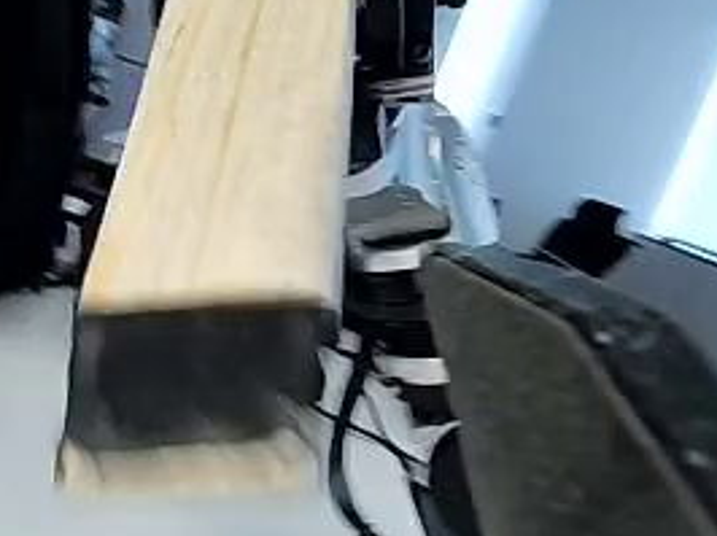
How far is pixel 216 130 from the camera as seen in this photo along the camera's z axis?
0.528 feet

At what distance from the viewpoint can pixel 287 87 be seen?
0.17m

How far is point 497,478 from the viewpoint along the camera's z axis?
0.08m

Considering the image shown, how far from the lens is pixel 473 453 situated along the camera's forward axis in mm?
91

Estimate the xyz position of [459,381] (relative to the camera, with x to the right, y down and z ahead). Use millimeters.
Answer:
(10, 12, 94)

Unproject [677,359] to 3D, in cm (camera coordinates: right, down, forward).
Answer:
(2.4, 0.7, 7.3)

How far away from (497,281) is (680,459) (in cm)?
2.9

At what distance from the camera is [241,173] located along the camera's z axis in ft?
0.50

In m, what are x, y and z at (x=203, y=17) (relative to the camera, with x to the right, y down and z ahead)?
(-0.036, -0.059, 0.185)

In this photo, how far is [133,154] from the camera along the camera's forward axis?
0.16m

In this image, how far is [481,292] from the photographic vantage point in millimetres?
90

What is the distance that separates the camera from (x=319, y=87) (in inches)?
6.63

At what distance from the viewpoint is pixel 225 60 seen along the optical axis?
0.574ft
